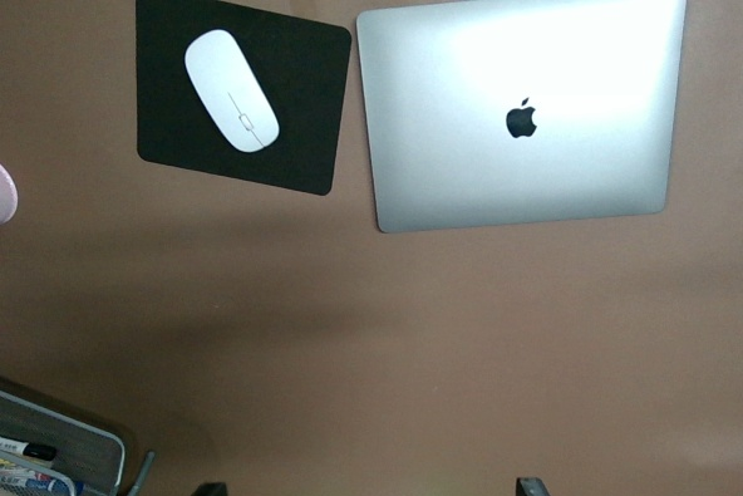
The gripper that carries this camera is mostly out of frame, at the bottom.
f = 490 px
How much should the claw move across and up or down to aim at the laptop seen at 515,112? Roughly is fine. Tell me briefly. Shift it 12 cm to the right and 23 cm up.
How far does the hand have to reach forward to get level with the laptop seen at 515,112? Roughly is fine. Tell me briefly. The laptop seen at 515,112 is 34 cm ahead.
